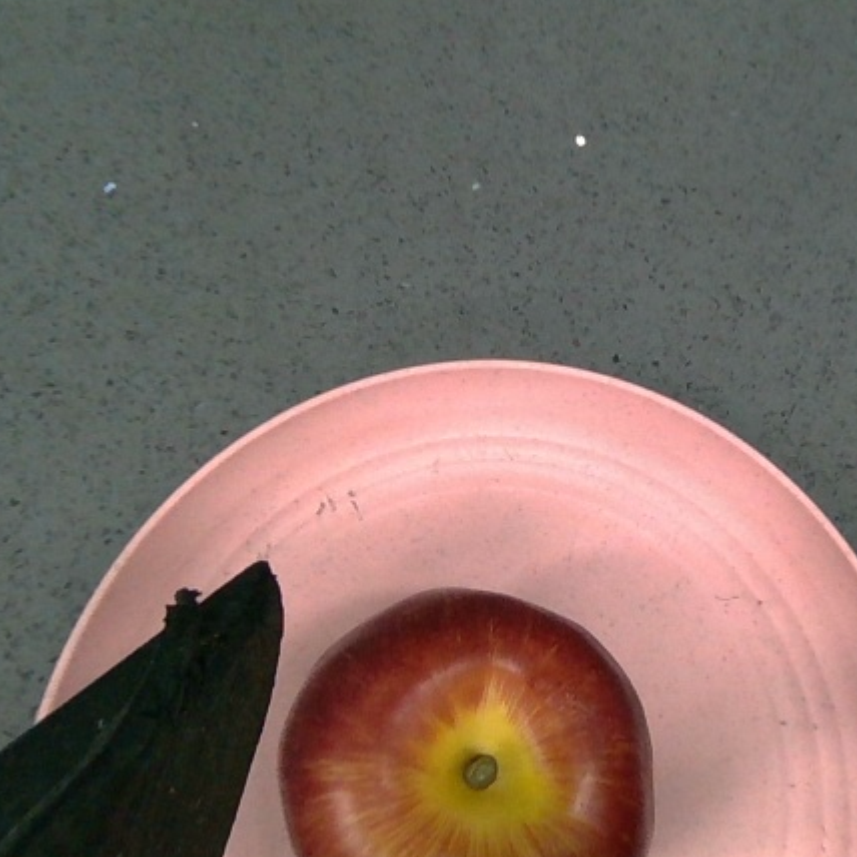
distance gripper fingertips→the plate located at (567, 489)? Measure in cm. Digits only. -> 14.4
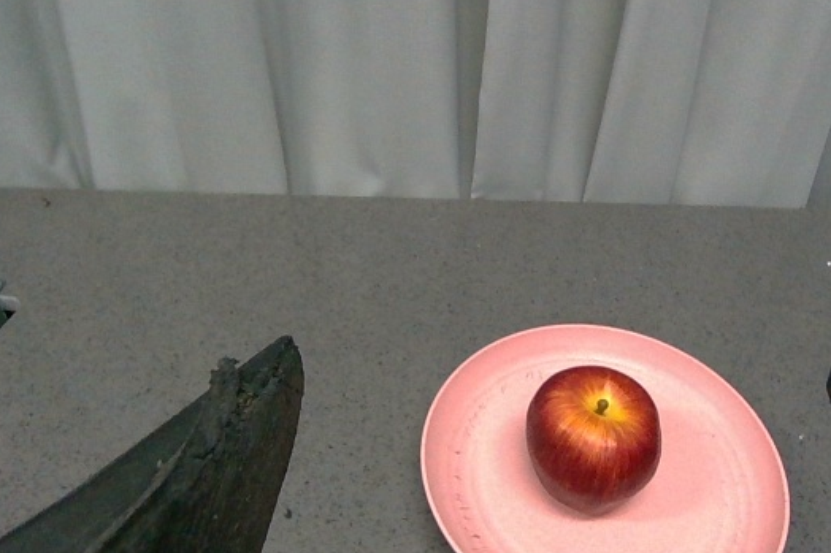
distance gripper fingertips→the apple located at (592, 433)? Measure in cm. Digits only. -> 26.9
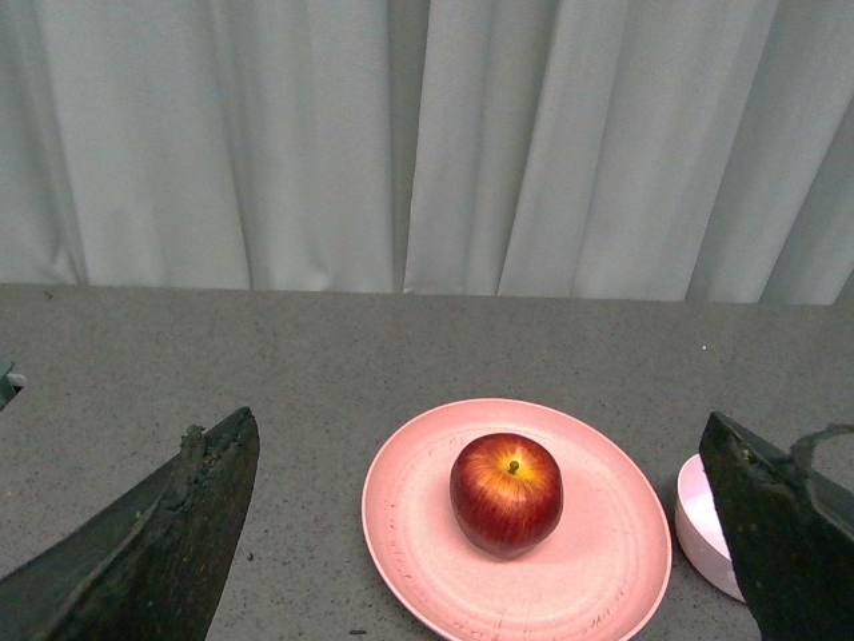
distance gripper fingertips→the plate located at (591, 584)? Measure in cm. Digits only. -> 32.7
